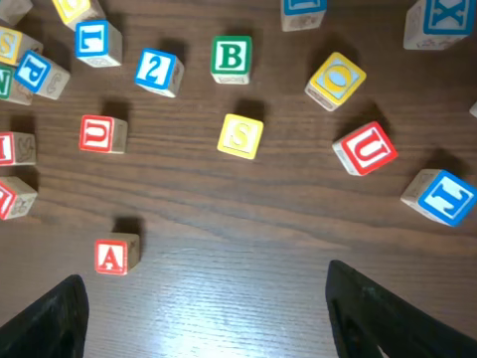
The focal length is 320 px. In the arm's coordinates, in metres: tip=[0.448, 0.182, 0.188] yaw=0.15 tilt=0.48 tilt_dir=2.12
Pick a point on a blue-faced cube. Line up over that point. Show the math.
Blue-faced cube: at (439, 195)
Going straight down, the gripper lands at: (241, 221)
Error right in the image ≈ 0.140 m
Error up in the image ≈ 0.025 m
Image right, in the arm's axes = (cos(yaw), sin(yaw)) = (cos(0.15), sin(0.15)) = (0.989, 0.149)
Image up, in the arm's axes = (-sin(yaw), cos(yaw)) = (-0.149, 0.989)
Move = error right * image right + error up * image up = 0.140 * (0.989, 0.149) + 0.025 * (-0.149, 0.989) = (0.135, 0.046) m
Goal = tip + move = (0.448, 0.182) + (0.135, 0.046) = (0.583, 0.228) m
Distance to move = sqrt(0.135^2 + 0.046^2) = 0.143 m
Lined up to begin with (within 0.02 m)? 0.143 >= 0.02, so no
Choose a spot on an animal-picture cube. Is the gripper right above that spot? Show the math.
Animal-picture cube: at (98, 38)
Going straight down, the gripper lands at: (241, 221)
Error right in the image ≈ -0.118 m
Error up in the image ≈ 0.154 m
Image right, in the arm's axes = (cos(yaw), sin(yaw)) = (cos(0.15), sin(0.15)) = (0.989, 0.149)
Image up, in the arm's axes = (-sin(yaw), cos(yaw)) = (-0.149, 0.989)
Move = error right * image right + error up * image up = -0.118 * (0.989, 0.149) + 0.154 * (-0.149, 0.989) = (-0.140, 0.135) m
Goal = tip + move = (0.448, 0.182) + (-0.140, 0.135) = (0.308, 0.317) m
Distance to move = sqrt((-0.140)^2 + 0.135^2) = 0.194 m
Lined up (within 0.02 m)? 0.194 >= 0.02, so no
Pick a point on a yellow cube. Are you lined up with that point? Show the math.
Yellow cube: at (242, 129)
Going straight down, the gripper lands at: (241, 221)
Error right in the image ≈ 0.002 m
Error up in the image ≈ 0.075 m
Image right, in the arm's axes = (cos(yaw), sin(yaw)) = (cos(0.15), sin(0.15)) = (0.989, 0.149)
Image up, in the arm's axes = (-sin(yaw), cos(yaw)) = (-0.149, 0.989)
Move = error right * image right + error up * image up = 0.002 * (0.989, 0.149) + 0.075 * (-0.149, 0.989) = (-0.009, 0.074) m
Goal = tip + move = (0.448, 0.182) + (-0.009, 0.074) = (0.439, 0.256) m
Distance to move = sqrt((-0.009)^2 + 0.074^2) = 0.075 m
Lined up (within 0.02 m)? 0.075 >= 0.02, so no
